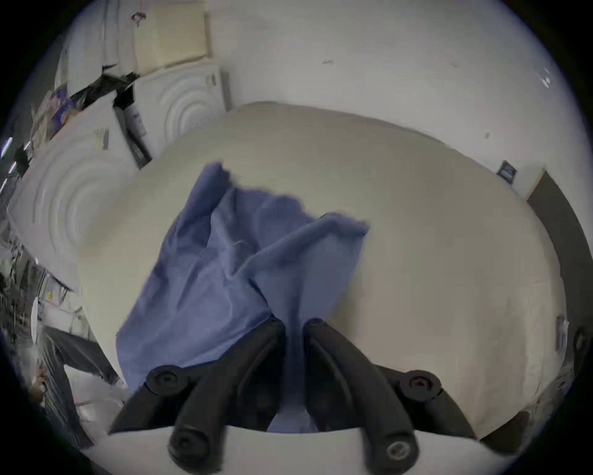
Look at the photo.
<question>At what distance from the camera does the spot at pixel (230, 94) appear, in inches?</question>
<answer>33.3 inches</answer>
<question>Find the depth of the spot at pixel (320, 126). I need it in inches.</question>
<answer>22.0 inches</answer>
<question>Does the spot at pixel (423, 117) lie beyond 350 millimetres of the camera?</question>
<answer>yes</answer>
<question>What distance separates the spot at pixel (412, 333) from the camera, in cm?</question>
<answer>16.9 centimetres</answer>
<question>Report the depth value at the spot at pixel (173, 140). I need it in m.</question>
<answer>0.596 metres</answer>
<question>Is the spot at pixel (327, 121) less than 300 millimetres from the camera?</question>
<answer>no</answer>
